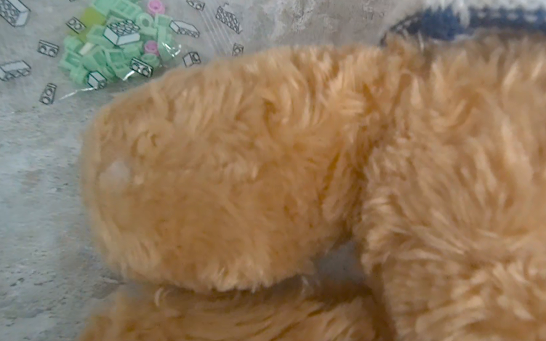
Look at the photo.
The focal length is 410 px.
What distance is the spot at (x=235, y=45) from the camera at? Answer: 22.2 cm.
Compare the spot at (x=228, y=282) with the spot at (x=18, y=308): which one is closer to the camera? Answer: The spot at (x=228, y=282).
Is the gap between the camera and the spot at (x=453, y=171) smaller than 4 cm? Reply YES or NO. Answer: NO.
